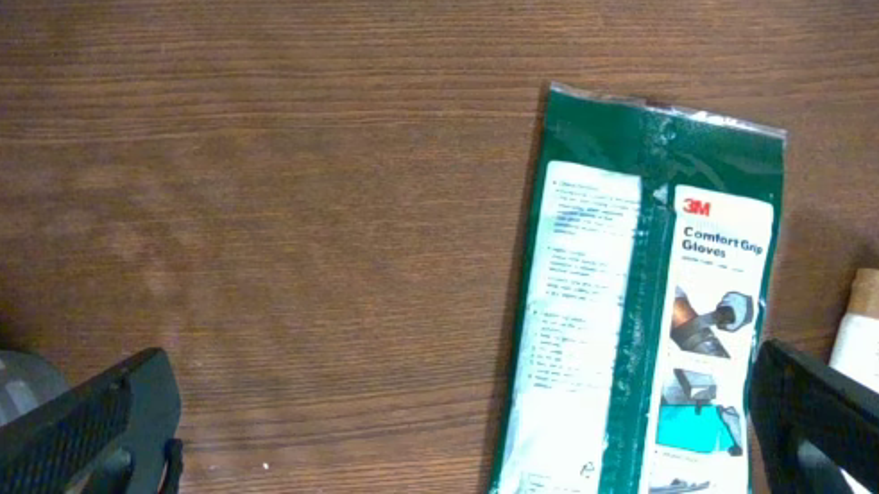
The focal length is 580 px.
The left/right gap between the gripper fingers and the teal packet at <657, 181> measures 10.4 centimetres right.
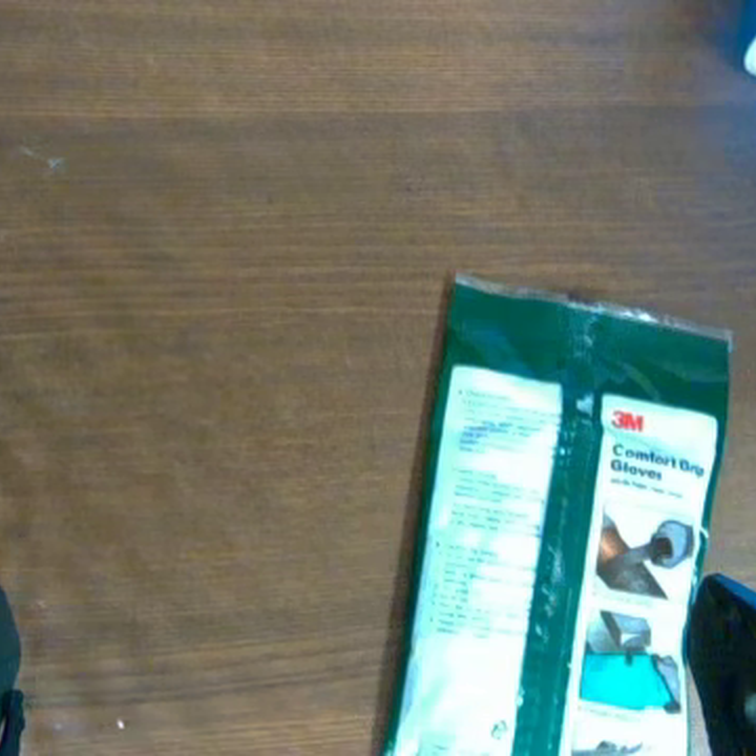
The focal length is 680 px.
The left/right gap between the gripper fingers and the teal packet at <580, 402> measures 10.4 centimetres right.
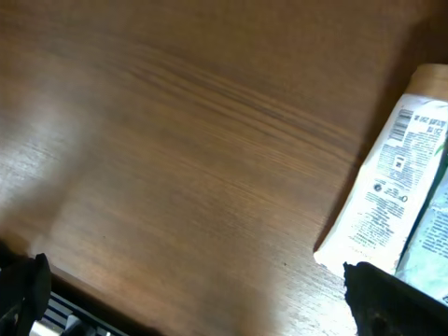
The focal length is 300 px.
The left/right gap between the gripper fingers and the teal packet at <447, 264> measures 19.9 centimetres right.
